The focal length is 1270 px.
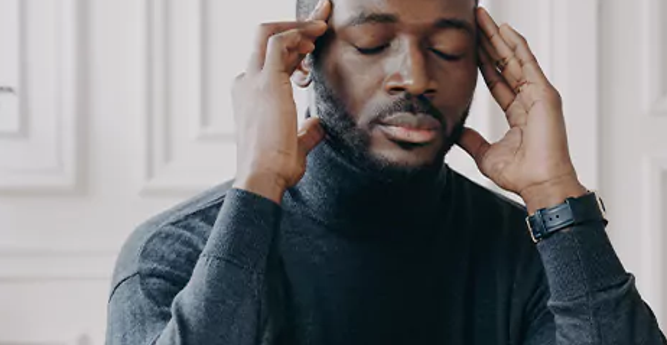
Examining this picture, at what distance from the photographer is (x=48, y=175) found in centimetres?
279

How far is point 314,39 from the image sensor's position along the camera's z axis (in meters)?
1.40

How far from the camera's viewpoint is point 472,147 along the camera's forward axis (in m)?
1.53

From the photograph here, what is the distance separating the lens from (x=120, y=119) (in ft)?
9.25

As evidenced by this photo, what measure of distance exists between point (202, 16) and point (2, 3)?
42cm

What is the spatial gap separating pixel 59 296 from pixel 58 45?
1.77ft

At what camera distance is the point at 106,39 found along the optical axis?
282cm

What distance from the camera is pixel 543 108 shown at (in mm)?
1473

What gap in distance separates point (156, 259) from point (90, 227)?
1411mm

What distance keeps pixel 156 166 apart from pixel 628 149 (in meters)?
1.06

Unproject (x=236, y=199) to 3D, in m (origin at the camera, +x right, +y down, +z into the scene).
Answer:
(-0.10, 0.03, 1.29)

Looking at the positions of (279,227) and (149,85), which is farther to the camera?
(149,85)

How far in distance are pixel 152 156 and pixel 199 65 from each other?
0.22m

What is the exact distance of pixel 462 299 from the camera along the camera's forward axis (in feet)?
4.88

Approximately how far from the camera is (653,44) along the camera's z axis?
2873mm

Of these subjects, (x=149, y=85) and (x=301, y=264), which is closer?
(x=301, y=264)

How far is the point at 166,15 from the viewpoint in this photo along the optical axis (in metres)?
2.83

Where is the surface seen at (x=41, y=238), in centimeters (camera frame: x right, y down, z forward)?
(-62, 14, 279)

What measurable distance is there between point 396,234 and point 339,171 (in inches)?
4.1

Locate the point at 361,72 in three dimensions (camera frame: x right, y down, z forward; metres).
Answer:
(0.03, -0.11, 1.38)
